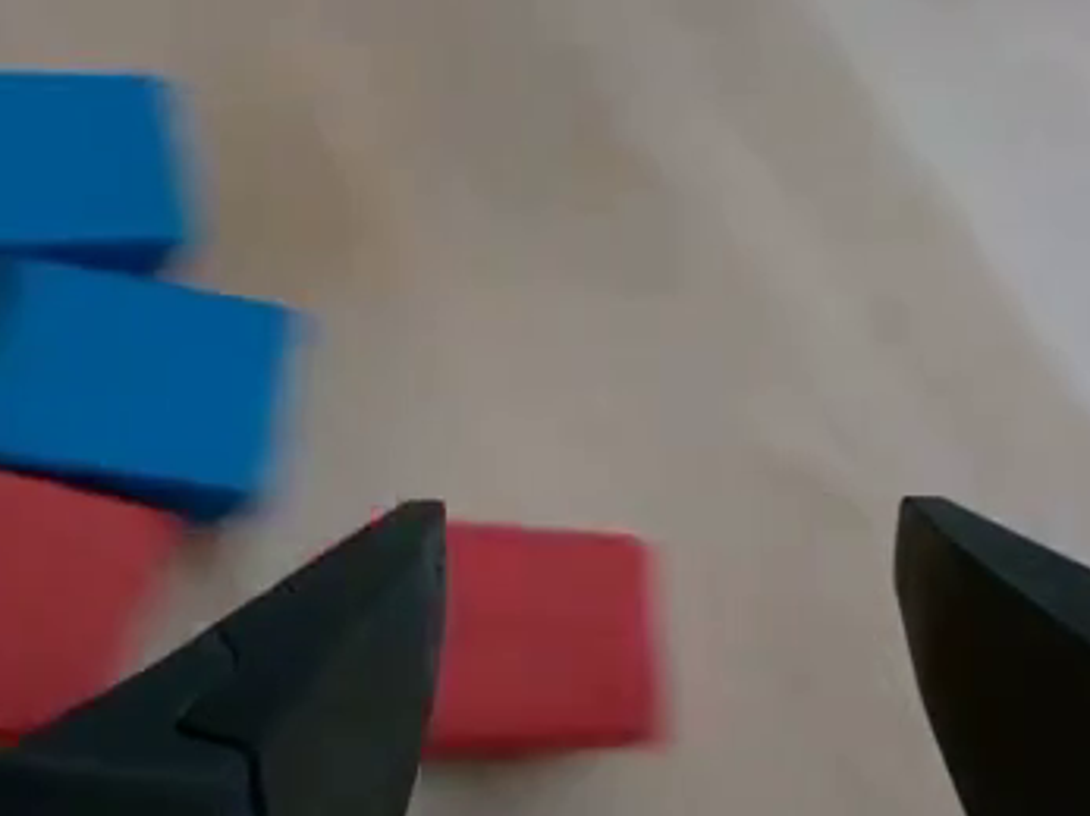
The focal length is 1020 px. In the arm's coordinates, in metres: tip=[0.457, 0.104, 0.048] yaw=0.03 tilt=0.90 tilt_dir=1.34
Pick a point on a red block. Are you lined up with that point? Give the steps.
Red block: at (548, 638)
Going straight down, the gripper lands at: (573, 620)
Offset right in the image ≈ -0.003 m
Offset up in the image ≈ -0.003 m
Image right, in the arm's axes = (cos(yaw), sin(yaw)) = (cos(0.03), sin(0.03)) = (1.000, 0.030)
Image up, in the arm's axes = (-sin(yaw), cos(yaw)) = (-0.030, 1.000)
Move = offset right × image right + offset up × image up = -0.003 × (1.000, 0.030) + (-0.003) × (-0.030, 1.000) = (-0.003, -0.003) m
Goal = tip + move = (0.457, 0.104) + (-0.003, -0.003) = (0.454, 0.101) m
Distance to move = √((-0.003)² + (-0.003)²) = 0.004 m
Lined up (within 0.02 m)? 0.004 < 0.02, so yes
